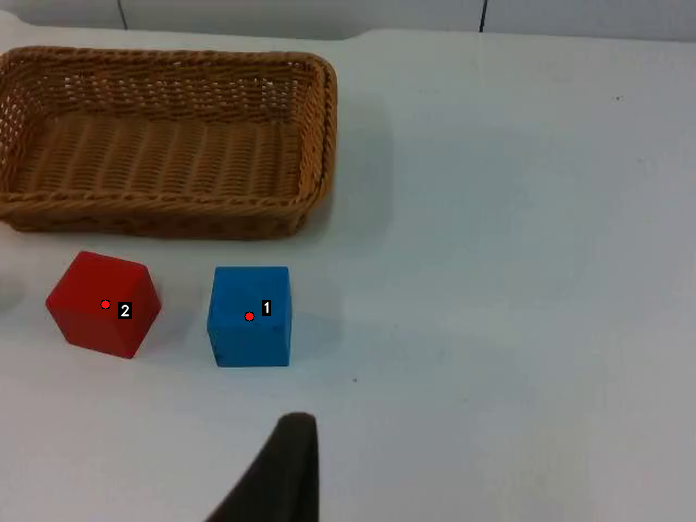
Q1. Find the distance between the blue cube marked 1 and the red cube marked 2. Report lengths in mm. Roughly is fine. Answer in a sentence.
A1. A string stretched from the blue cube marked 1 to the red cube marked 2 would measure 94 millimetres.

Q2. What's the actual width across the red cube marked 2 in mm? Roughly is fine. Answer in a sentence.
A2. The breadth of the red cube marked 2 is about 70 millimetres.

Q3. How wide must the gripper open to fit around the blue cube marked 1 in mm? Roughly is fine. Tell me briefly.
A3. The width of the blue cube marked 1 is 52 millimetres.

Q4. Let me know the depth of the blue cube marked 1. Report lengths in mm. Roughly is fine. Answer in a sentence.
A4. The range from the camera to the blue cube marked 1 is 417 millimetres.

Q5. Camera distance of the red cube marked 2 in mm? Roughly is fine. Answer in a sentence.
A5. By my estimate, the red cube marked 2 is 426 millimetres from the camera.

